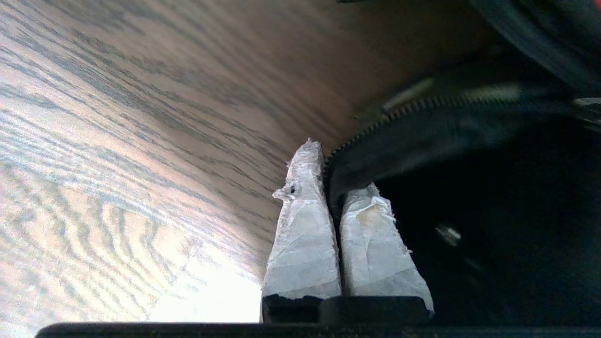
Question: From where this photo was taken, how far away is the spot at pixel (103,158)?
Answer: 176 mm

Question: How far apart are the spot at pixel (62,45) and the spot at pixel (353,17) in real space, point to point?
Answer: 146 mm

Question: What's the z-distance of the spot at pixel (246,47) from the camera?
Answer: 162 mm

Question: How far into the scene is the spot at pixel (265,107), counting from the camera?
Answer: 181 mm

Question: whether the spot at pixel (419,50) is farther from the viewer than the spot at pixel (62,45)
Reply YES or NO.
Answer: YES

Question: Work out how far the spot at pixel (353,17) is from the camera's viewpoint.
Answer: 163 mm

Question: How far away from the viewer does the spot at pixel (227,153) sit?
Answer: 191 mm

